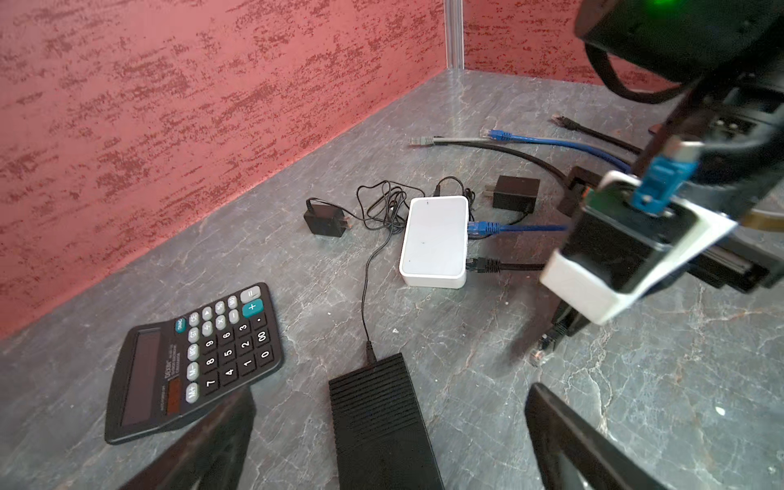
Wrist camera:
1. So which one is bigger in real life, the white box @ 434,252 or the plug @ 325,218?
the white box
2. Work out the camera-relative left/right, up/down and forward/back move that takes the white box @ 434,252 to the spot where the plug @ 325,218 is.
left by 5.3 inches, up by 1.6 inches, forward by 2.9 inches
